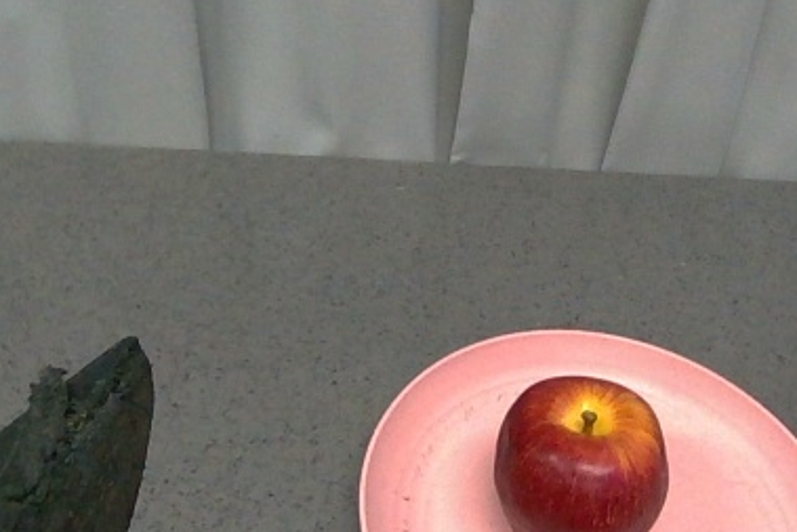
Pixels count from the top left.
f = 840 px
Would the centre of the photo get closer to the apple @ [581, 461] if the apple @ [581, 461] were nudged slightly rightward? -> no
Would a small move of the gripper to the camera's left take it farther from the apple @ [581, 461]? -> yes
